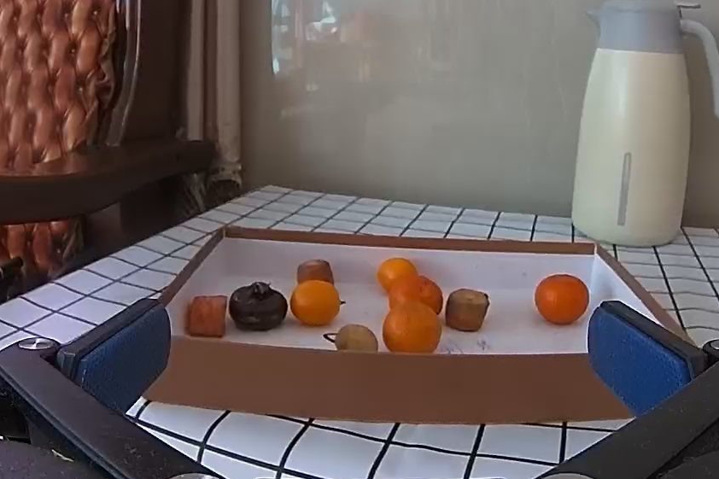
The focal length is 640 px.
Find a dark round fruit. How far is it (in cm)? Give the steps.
Position in the image: (255, 307)
Edge pixels: (228, 306), (288, 306)
Size in pixels = 288 - 228 = 60 px
Actual size ≈ 4.3 cm
Distance = focal length * actual size / size in pixels = 640 * 4.3 / 60 = 45.9 cm
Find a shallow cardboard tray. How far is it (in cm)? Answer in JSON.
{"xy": [526, 369], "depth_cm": 33.1}
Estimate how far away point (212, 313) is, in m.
0.42
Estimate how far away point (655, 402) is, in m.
0.10
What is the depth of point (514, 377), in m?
0.33
